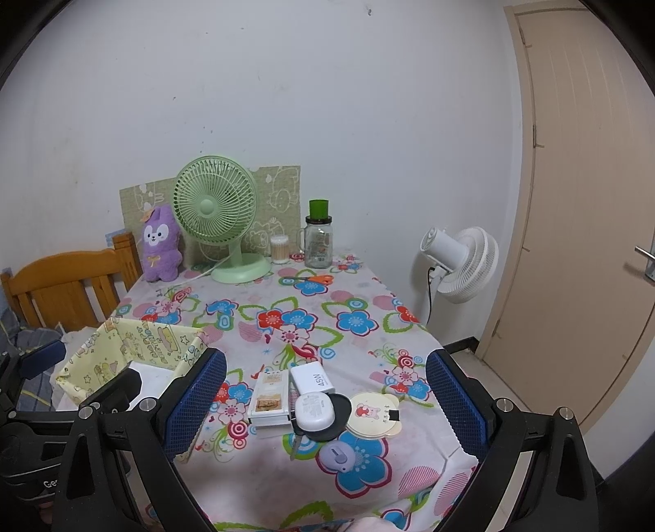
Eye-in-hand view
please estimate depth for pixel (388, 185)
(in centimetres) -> Estimated at 79.7 cm.
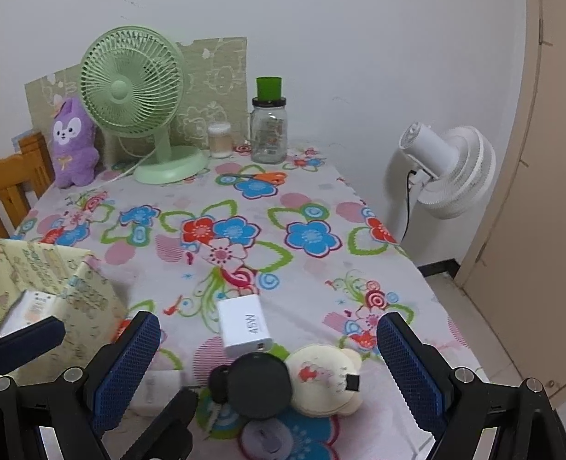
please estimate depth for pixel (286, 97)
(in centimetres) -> Estimated at 66.2 cm.
